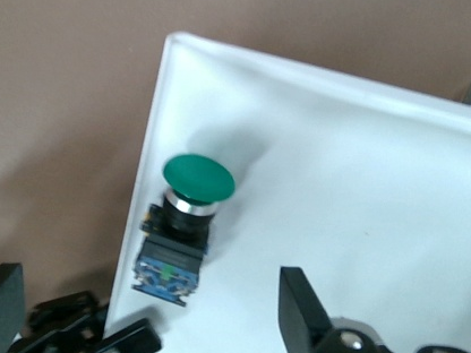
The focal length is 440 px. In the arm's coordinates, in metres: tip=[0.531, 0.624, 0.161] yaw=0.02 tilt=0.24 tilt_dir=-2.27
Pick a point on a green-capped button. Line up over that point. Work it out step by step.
Green-capped button: pixel (197, 178)
Spot straight below the gripper: (184, 189)
Offset right in the picture ~ 0.006 m
Offset up in the picture ~ 0.004 m
Picture right, in the arm's axes = (cos(yaw), sin(yaw)) = (cos(0.02), sin(0.02)) = (1.000, 0.020)
Picture up, in the arm's axes = (-sin(yaw), cos(yaw)) = (-0.020, 1.000)
Move = offset right * picture right + offset up * picture up = 0.006 * (1.000, 0.020) + 0.004 * (-0.020, 1.000) = (0.006, 0.004) m
Target = tip + move = (0.531, 0.624) + (0.006, 0.004) = (0.537, 0.628) m
Distance to move = sqrt(0.006**2 + 0.004**2) = 0.007 m
Lined up before moving (within 0.02 m)? 0.007 < 0.02, so yes
